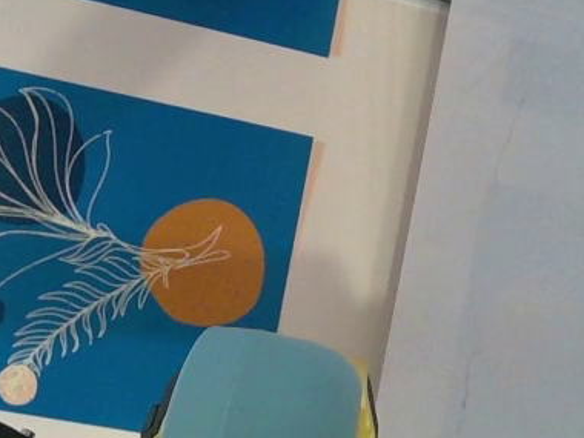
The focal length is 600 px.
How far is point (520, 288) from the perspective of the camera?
51.2cm

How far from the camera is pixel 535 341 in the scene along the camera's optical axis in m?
0.475

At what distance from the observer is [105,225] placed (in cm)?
73.8

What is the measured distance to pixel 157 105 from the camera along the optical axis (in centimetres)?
76.4

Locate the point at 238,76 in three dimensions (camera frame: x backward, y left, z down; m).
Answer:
(-0.791, 0.070, -0.184)

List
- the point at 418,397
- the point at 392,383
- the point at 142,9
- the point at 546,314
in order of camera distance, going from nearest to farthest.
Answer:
the point at 546,314 < the point at 418,397 < the point at 392,383 < the point at 142,9

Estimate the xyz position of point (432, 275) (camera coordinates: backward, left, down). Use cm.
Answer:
(-67.4, -15.3, 6.3)

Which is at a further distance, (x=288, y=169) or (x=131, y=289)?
(x=288, y=169)

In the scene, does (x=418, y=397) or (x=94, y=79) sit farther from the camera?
(x=94, y=79)

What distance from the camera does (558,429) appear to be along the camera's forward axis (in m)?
0.427

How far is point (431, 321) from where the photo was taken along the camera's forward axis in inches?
25.54

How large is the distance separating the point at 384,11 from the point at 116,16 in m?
0.357

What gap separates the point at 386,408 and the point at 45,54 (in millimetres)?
598

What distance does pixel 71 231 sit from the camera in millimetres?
728

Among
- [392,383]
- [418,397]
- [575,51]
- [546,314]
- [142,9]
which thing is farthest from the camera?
[142,9]

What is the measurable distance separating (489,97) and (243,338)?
60.9 centimetres

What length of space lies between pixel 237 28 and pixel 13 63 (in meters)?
0.285

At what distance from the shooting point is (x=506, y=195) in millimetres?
567

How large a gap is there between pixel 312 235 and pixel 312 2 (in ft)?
1.015

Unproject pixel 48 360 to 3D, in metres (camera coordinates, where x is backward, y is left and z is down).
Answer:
(-0.708, 0.300, 0.174)

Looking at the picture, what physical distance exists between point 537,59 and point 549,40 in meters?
0.018

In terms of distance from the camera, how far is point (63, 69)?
0.741 m
